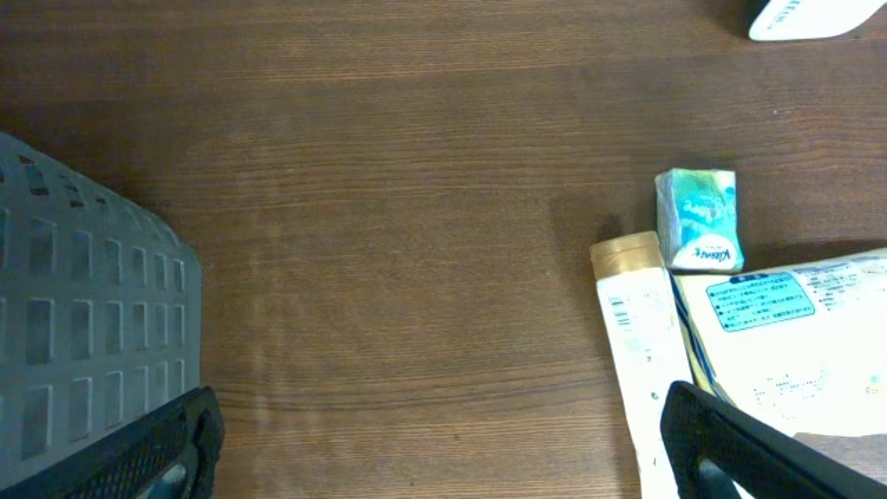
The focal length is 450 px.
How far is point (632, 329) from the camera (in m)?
0.305
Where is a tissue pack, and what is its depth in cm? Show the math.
Pixel: (701, 219)
Edges: (698, 170), (701, 270)
Size in the image = sqrt((701 - 698)^2 + (270 - 170)^2) = 100 px
True size: about 7.4 cm
Distance = focal length * true size / size in the image = 450 * 7.4 / 100 = 33.3 cm
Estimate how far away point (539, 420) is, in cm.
33.5
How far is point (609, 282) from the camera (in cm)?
31.5
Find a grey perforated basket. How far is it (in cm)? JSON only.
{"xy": [82, 319], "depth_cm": 20.7}
